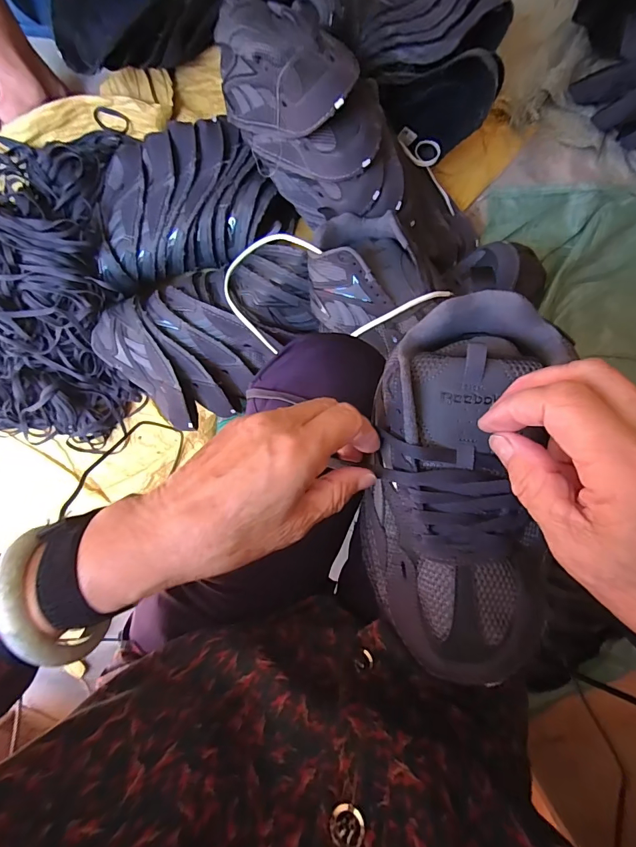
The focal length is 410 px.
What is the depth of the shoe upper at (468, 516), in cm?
26.5
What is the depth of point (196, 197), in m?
0.590
